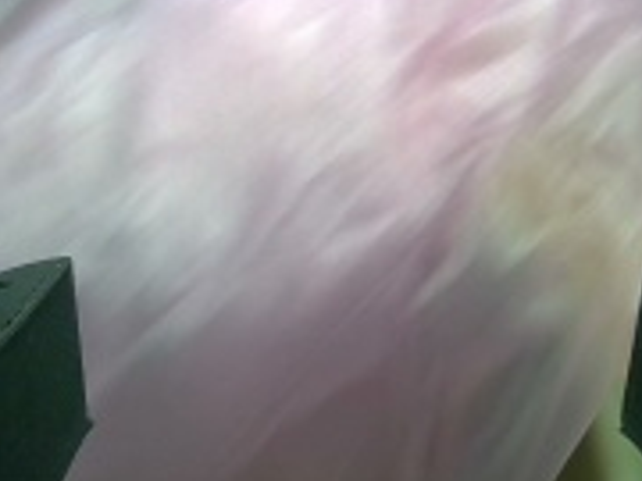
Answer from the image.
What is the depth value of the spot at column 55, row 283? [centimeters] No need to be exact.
about 9 centimeters
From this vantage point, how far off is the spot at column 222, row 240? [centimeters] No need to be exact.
about 12 centimeters
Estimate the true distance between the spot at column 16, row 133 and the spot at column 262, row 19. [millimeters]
about 49 millimeters
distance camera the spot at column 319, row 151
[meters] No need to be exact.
about 0.13 meters
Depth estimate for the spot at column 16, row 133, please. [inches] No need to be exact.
about 5 inches
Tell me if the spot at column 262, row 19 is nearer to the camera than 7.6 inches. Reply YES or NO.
YES
